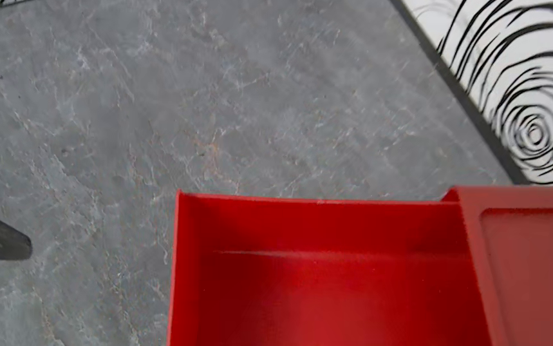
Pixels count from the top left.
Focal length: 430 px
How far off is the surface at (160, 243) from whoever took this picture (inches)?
16.1 inches
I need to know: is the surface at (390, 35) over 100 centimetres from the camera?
no
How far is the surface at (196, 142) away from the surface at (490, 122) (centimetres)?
35.2 centimetres
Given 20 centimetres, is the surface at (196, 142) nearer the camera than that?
no
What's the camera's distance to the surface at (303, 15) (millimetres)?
577 millimetres
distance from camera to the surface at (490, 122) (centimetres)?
54.2 centimetres
